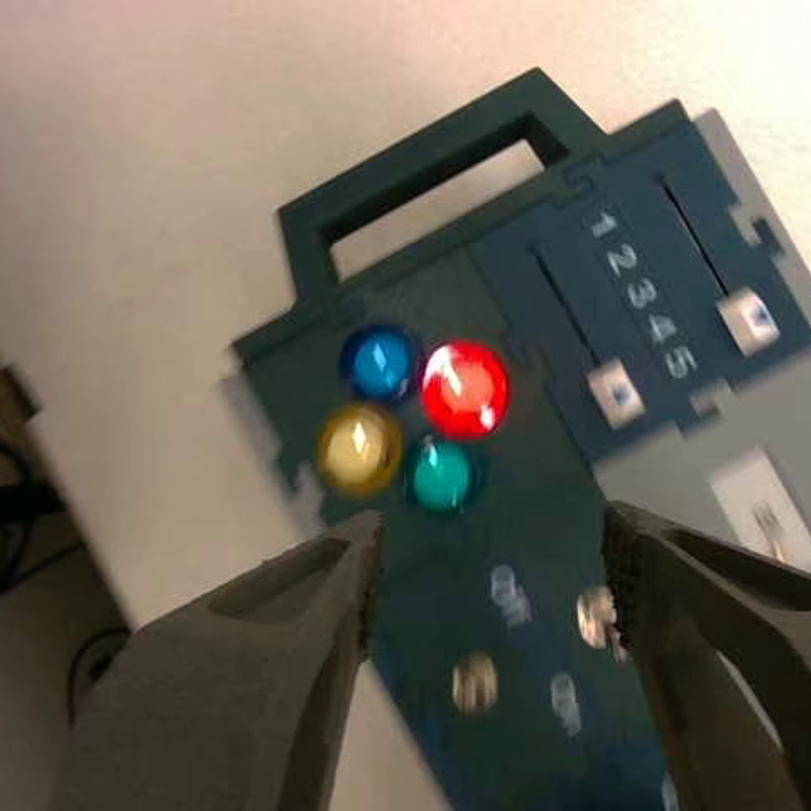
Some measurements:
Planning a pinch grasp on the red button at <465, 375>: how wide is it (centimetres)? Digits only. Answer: 3.2
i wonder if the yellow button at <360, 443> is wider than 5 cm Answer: no
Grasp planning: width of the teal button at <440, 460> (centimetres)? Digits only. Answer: 2.2
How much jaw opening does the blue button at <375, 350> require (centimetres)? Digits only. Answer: 2.6
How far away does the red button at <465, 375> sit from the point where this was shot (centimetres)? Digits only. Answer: 26.6
